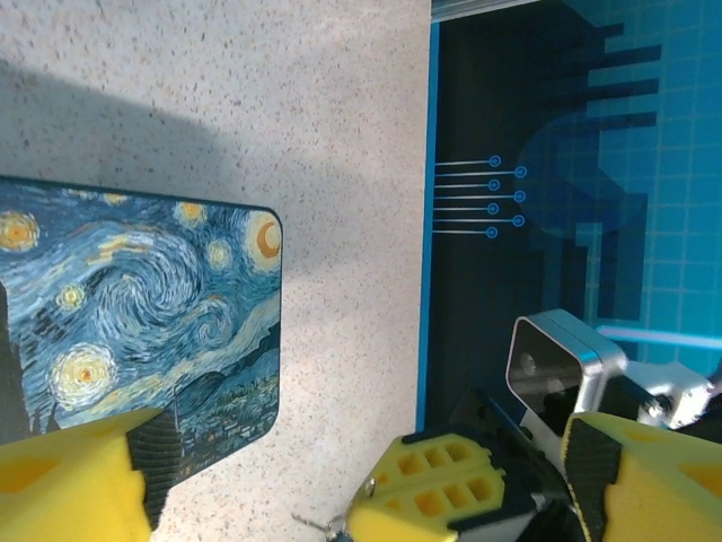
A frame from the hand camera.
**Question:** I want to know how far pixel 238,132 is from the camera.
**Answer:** approximately 32.0 cm

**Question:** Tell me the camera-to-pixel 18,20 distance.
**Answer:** approximately 19.7 cm

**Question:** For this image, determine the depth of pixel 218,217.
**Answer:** approximately 20.8 cm

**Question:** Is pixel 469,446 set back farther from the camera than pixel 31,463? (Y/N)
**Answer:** Y

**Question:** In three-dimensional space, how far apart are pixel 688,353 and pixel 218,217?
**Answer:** approximately 63.1 cm

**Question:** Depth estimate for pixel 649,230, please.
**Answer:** approximately 59.1 cm

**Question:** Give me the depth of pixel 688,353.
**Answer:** approximately 57.1 cm

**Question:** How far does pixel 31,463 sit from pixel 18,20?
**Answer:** approximately 21.7 cm

